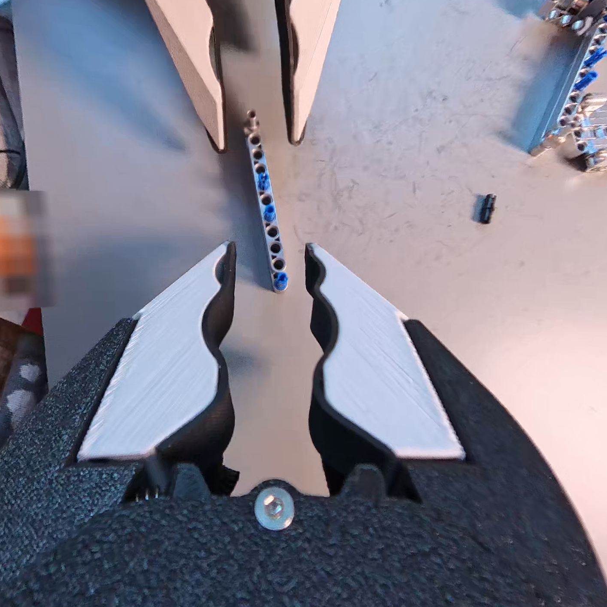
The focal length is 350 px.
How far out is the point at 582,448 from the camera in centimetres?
18.9

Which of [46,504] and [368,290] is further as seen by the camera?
[368,290]

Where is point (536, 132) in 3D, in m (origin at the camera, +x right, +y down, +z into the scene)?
(0.130, -0.098, 0.204)

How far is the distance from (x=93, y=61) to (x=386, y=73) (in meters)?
0.16

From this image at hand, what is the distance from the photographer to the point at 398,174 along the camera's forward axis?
0.630 feet

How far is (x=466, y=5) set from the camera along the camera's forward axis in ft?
0.69

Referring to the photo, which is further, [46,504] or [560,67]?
[560,67]

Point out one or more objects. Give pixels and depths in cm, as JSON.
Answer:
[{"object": "small black peg", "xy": [484, 208], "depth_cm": 19.4}]

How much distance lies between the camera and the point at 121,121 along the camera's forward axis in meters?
0.17

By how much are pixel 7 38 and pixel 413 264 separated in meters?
0.28

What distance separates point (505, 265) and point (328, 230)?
3.79 inches

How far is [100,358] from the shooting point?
8.0 cm

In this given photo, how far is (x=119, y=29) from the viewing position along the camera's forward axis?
179 mm

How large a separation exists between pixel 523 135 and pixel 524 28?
7.0cm

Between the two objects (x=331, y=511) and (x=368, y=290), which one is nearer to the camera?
(x=331, y=511)

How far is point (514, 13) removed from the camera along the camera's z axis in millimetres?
213

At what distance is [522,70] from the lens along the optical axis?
20.9 cm

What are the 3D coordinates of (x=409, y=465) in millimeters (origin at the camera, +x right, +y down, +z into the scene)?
(18, 29, 65)
